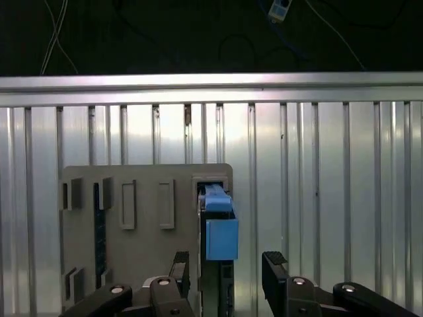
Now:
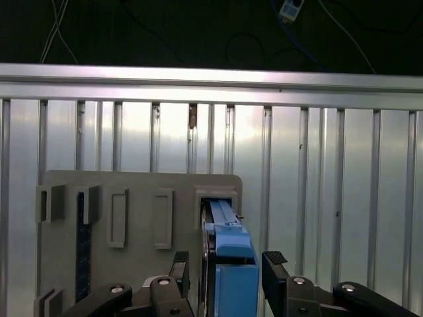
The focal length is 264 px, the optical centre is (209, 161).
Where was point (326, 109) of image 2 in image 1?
[302, 104]
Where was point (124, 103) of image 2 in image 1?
[128, 106]
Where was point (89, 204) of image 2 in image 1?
[103, 192]
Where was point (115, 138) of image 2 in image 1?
[122, 136]
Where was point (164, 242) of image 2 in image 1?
[168, 222]
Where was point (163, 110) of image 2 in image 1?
[162, 111]
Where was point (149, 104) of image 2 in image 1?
[150, 106]
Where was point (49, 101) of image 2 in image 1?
[64, 107]
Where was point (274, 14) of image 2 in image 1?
[264, 15]
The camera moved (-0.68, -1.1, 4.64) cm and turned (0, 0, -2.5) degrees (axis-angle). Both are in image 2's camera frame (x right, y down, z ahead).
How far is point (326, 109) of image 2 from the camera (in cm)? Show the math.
Match in image 1: (302, 104)
Lens distortion: small
With the camera's turn undone = (302, 104) rotated by (0, 0, 2.5) degrees = (304, 108)
Disparity in x = 304 - 326 = -22 px
Pixels from centre = 304 - 209 = 95 px
Depth = (focal length * move right - pixels from centre * move ahead) / disparity = (264 * (-0.68) - 95 * 4.64) / (-22) = (-179.52 - 440.8) / (-22) = -620.32 / (-22) = 28.2 cm
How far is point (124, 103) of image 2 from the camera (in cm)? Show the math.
Match in image 1: (128, 106)
Lens distortion: small
With the camera's turn undone = (128, 106) rotated by (0, 0, 2.5) degrees = (130, 103)
Disparity in x = 130 - 124 = 6 px, too small to triangulate
Depth ≈ 27.8 cm
